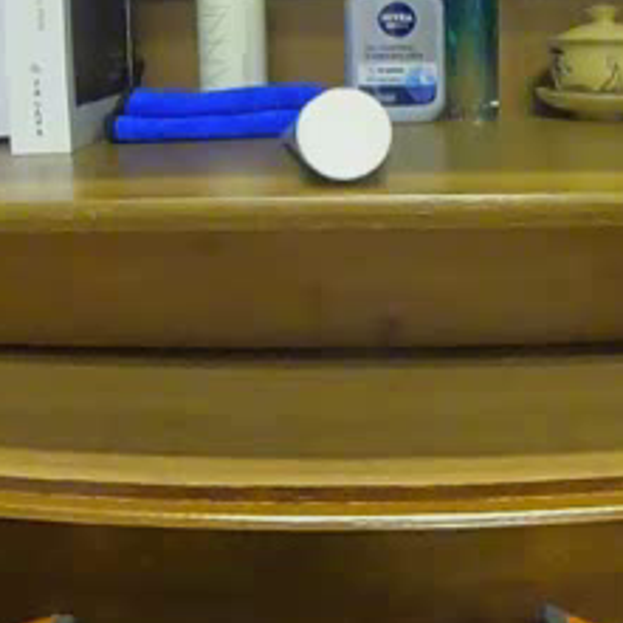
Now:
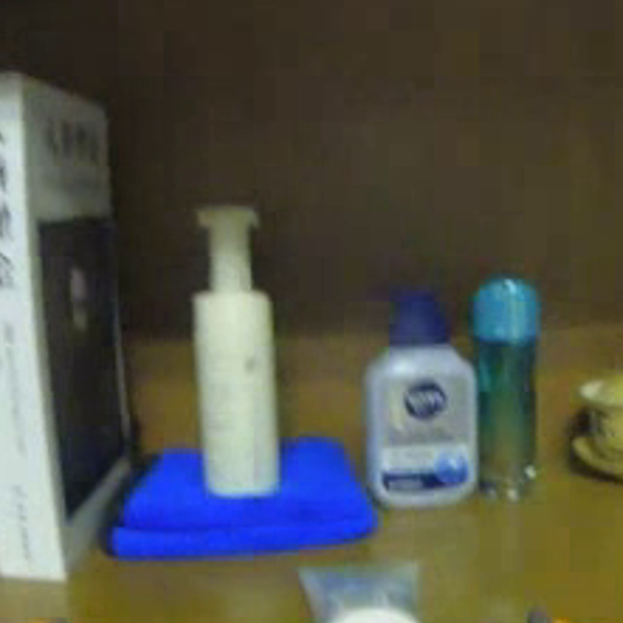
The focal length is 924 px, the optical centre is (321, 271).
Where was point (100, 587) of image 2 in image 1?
[102, 160]
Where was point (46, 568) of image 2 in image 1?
[55, 141]
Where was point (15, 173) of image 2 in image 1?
out of view
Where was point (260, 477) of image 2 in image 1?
[251, 79]
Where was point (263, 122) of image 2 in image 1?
out of view
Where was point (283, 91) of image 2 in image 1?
out of view
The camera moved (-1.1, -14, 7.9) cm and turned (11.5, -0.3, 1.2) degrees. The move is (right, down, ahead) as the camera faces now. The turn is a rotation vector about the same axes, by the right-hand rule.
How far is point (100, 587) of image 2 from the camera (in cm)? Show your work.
In image 1: (102, 160)
Lens distortion: too large to triangulate
Depth ≈ 39.4 cm
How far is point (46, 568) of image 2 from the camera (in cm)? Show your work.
In image 1: (55, 141)
Lens distortion: too large to triangulate
Depth ≈ 40.1 cm
